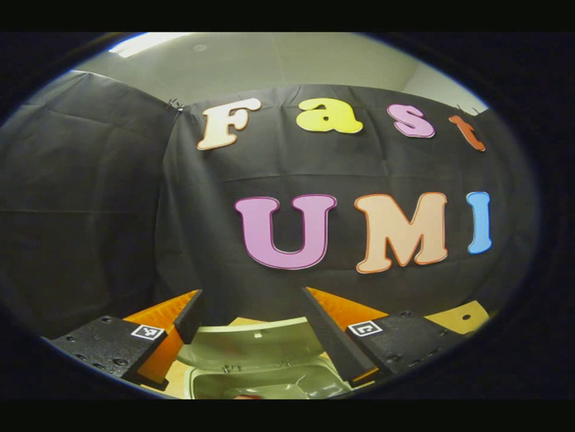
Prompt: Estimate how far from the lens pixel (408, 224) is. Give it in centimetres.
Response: 50.4

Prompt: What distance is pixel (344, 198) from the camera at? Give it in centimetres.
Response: 55.0

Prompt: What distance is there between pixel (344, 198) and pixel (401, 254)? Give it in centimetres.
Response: 27.4

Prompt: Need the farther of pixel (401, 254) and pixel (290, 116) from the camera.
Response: pixel (290, 116)

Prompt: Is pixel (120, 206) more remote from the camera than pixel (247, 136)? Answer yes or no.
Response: no

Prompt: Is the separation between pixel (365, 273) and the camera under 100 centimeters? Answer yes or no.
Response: yes

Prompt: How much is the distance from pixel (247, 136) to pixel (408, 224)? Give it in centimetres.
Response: 66.4

